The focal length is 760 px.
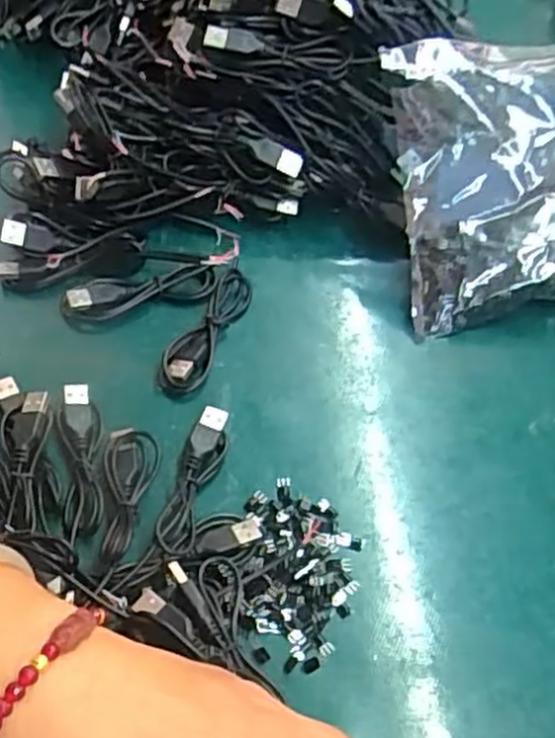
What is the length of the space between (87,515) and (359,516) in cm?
13.7

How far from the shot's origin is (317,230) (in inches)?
19.03

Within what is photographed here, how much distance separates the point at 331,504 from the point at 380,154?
20.9 cm

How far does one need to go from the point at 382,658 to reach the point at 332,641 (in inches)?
0.95

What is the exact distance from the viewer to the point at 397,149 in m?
0.467

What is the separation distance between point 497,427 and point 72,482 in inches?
8.98

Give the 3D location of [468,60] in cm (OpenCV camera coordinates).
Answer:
(9.5, -15.5, 44.1)

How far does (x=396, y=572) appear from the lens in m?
0.370

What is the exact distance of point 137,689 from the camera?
0.731 ft

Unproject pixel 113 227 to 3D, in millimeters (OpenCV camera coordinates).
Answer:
(-97, -79, 449)

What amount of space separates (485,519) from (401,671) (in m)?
0.093

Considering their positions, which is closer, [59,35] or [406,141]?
[406,141]

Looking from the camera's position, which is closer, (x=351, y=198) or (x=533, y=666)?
(x=533, y=666)

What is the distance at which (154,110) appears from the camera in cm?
47.5

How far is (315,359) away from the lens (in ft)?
1.429

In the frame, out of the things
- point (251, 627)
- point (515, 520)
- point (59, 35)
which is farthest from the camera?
point (59, 35)

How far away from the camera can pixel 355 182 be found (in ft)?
1.564

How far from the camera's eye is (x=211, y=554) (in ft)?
1.154

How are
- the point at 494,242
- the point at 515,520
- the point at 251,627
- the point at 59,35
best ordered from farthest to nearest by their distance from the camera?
the point at 59,35, the point at 494,242, the point at 515,520, the point at 251,627

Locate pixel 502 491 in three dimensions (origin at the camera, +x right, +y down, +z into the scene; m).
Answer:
(0.114, 0.066, 0.402)

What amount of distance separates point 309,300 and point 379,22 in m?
0.149

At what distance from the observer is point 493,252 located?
1.450ft

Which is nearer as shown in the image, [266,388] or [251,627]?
[251,627]
